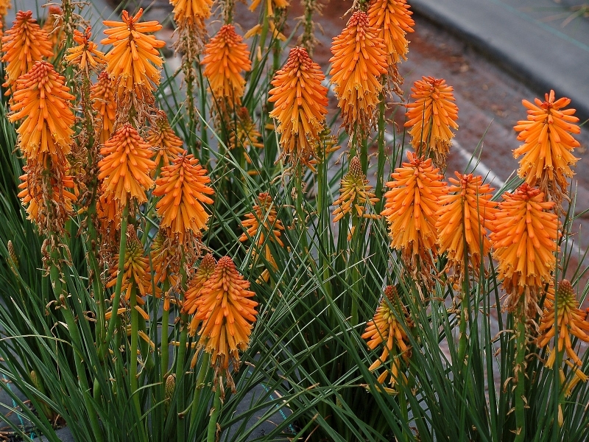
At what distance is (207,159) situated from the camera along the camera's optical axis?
4160 millimetres

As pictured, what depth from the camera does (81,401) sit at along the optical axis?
8.87ft

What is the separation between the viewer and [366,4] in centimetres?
285

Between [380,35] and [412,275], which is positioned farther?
[380,35]

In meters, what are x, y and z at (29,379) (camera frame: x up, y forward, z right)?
(-0.65, 3.18, -1.08)

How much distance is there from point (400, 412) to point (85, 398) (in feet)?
3.32

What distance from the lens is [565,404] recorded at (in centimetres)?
256

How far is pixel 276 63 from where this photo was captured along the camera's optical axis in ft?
14.7

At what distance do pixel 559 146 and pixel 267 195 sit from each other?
1.30 meters

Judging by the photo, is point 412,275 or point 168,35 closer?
point 412,275

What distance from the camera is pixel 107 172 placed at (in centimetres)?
215

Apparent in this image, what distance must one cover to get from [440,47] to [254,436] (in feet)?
22.0

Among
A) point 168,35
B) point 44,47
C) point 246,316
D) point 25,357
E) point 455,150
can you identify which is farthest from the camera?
point 168,35

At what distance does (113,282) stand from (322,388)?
0.72 m

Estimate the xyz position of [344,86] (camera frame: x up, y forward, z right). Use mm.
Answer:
(460, 2666, 170)

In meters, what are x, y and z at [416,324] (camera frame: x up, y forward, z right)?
(-0.31, 2.33, 0.36)

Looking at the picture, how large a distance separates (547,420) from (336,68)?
1.32m

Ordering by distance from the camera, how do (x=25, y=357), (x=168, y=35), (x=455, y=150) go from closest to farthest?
(x=25, y=357) < (x=455, y=150) < (x=168, y=35)

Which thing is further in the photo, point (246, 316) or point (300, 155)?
point (300, 155)

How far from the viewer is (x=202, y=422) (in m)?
2.75

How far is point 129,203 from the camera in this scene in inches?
87.0

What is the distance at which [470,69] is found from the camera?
852 cm

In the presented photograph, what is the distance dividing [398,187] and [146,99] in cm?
84
